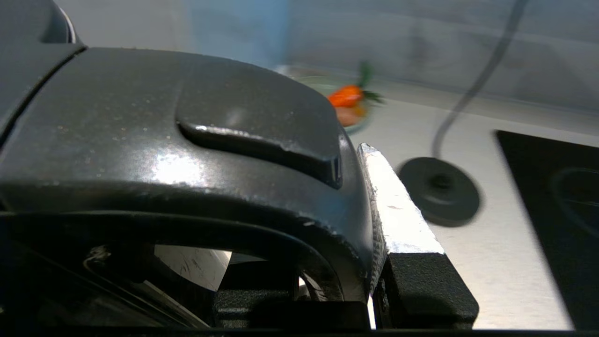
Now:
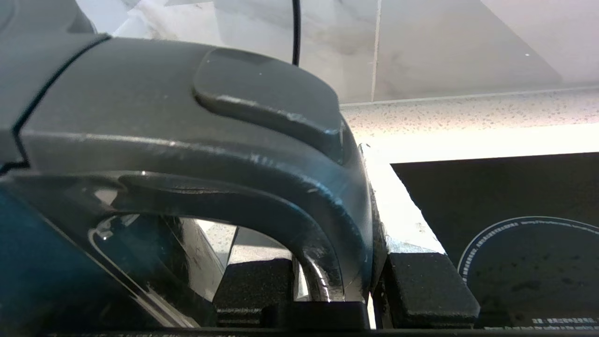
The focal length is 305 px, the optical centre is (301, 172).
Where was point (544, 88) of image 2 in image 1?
[399, 95]
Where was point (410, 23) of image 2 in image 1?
[329, 55]
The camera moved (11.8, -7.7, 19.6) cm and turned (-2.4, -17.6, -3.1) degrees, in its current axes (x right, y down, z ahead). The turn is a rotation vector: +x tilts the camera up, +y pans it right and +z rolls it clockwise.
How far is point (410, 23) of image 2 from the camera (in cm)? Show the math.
Same point in image 1: (329, 55)
Lens distortion: small
Without the rotation = (329, 55) rotated by (2.4, 17.6, 3.1) degrees = (439, 34)
Shift in x = 439 − 410 = 29 px
Pixels from centre = 439 − 301 = 138 px
Depth = (focal length × move right − pixels from centre × move ahead) ÷ shift = (305 × 11.8 − 138 × 19.6) ÷ 29 = (3599 − 2704.8) ÷ 29 = 894.2 ÷ 29 = 30.8 cm
